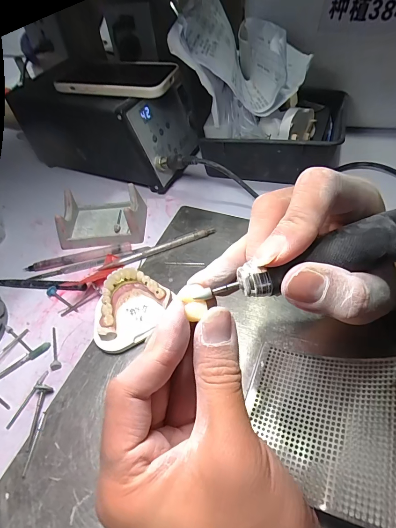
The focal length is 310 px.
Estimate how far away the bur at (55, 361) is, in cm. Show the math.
Edge pixels: (52, 327), (59, 369)
Real size parallel to the image plane ≈ 4.0 cm
Size in pixels = √((59 − 52)² + (369 − 327)²) = 43 px
Depth = focal length × real size / size in pixels = 310 × 4.0 / 43 = 28.8 cm
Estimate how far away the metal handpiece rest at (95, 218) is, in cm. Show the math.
Edge pixels: (54, 219), (147, 211)
Real size parallel to the image plane ≈ 11.2 cm
Size in pixels = √((147 − 54)² + (219 − 211)²) = 93 px
Depth = focal length × real size / size in pixels = 310 × 11.2 / 93 = 37.3 cm
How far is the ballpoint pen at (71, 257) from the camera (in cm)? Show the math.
Edge pixels: (24, 270), (131, 245)
Real size parallel to the image plane ≈ 12.5 cm
Size in pixels = √((131 − 24)² + (270 − 245)²) = 110 px
Depth = focal length × real size / size in pixels = 310 × 12.5 / 110 = 35.2 cm
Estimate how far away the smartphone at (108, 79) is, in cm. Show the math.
Edge pixels: (54, 81), (174, 81)
Real size parallel to the image plane ≈ 14.8 cm
Size in pixels = 174 − 54 = 120 px
Depth = focal length × real size / size in pixels = 310 × 14.8 / 120 = 38.2 cm
